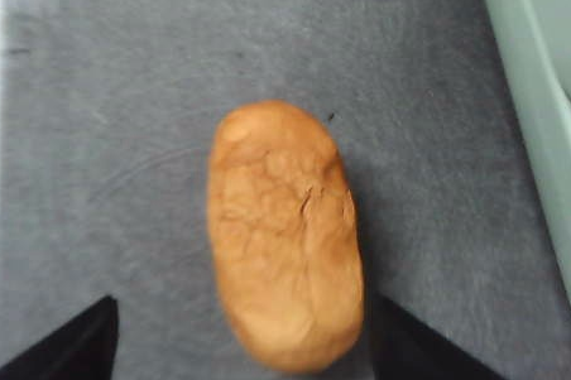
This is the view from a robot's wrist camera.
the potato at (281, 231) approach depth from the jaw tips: 6 centimeters.
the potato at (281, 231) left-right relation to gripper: Right.
